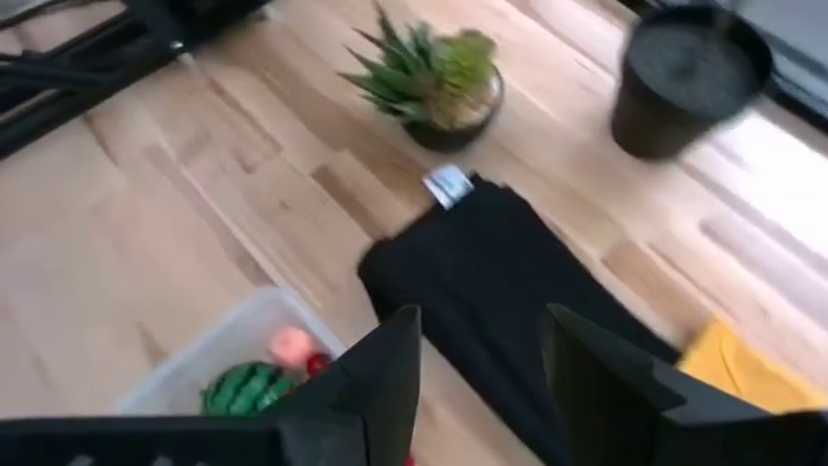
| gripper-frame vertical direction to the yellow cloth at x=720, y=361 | Down. |
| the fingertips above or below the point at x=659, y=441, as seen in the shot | Above. |
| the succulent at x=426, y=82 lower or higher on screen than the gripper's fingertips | Higher. |
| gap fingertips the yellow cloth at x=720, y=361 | 33.2 centimeters. |
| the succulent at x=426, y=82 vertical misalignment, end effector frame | 5.4 centimeters up. |
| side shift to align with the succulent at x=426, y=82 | 2.6 centimeters to the left. |
